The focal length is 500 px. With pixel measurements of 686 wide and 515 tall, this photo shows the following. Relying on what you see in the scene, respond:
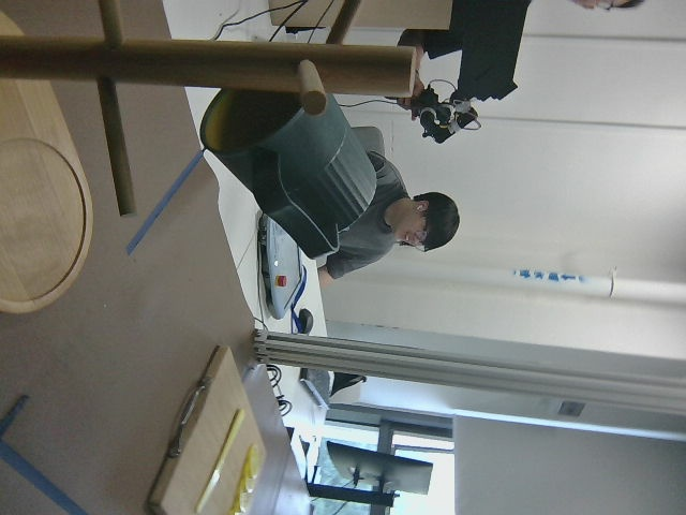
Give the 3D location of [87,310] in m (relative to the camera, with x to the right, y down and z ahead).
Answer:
(-0.237, 0.046, 0.461)

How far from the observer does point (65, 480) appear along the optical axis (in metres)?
0.450

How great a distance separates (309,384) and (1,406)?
1353 millimetres

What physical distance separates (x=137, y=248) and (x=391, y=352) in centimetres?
45.7

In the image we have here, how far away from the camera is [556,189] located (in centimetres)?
275.4

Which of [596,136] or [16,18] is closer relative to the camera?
[16,18]

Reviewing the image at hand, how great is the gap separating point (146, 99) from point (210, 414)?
43.0 cm

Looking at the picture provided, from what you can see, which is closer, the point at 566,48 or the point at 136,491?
the point at 136,491

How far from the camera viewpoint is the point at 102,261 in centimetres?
47.6

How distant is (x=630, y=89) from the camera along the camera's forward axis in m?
2.370

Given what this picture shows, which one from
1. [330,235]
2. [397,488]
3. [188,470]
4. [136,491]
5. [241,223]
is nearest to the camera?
[330,235]

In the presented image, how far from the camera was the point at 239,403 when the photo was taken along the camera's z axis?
81.2cm

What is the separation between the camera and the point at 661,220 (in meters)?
2.766

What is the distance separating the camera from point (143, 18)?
50.3 cm

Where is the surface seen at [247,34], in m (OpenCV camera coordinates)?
(-0.193, -0.452, 0.999)

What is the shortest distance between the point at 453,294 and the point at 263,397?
7.183 ft

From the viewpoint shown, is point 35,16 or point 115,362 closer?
point 35,16

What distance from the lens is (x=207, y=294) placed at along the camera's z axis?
2.307ft

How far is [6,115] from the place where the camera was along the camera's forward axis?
1.151 feet

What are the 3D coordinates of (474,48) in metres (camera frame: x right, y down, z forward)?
(0.285, -0.462, 1.088)

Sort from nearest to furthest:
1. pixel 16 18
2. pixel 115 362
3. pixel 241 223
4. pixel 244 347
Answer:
pixel 16 18, pixel 115 362, pixel 244 347, pixel 241 223

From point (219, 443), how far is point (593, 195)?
102.83 inches

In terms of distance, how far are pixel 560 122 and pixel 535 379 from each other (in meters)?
2.115
